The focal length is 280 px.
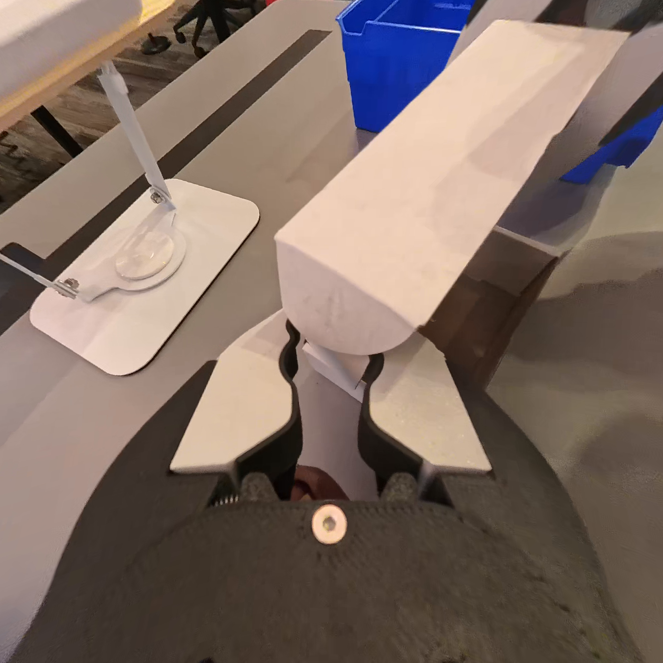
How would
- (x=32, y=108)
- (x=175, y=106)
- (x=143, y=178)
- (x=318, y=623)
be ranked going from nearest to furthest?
(x=318, y=623)
(x=32, y=108)
(x=143, y=178)
(x=175, y=106)

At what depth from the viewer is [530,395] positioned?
0.665ft

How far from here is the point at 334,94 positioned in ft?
1.315

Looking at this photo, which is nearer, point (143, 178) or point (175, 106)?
point (143, 178)

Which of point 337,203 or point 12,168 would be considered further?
point 12,168

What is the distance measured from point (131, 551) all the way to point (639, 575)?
0.255 m

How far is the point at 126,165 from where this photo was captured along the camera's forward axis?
38.6 centimetres

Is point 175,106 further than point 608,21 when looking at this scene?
Yes

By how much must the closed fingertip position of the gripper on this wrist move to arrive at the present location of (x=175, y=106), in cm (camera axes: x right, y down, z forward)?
(-24.6, -34.4, 29.6)

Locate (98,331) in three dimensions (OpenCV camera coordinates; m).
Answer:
(-0.224, 0.000, 0.268)

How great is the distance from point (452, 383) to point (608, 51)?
144 millimetres

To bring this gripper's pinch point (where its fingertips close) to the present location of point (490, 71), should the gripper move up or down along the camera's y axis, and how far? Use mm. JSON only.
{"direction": "up", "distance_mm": 88}

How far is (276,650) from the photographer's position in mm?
37

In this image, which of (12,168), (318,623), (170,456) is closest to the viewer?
(318,623)

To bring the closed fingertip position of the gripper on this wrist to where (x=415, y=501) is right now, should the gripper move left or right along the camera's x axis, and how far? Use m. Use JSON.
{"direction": "right", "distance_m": 0.016}

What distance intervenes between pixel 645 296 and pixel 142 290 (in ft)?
1.472

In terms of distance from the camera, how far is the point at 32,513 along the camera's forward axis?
20.8 centimetres

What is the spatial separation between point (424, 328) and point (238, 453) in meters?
0.199

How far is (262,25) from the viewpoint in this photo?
20.84 inches

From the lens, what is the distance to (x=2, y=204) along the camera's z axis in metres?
1.574

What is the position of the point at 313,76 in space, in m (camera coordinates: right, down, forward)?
(-0.028, -0.393, 0.429)

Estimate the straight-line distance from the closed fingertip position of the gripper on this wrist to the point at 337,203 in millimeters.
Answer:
66

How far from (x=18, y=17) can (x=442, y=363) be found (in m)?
0.260

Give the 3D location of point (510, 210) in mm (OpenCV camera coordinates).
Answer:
(178, -120, 276)

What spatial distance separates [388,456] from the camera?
68mm

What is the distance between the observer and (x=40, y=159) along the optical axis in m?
1.746

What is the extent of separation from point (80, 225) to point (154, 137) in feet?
0.570
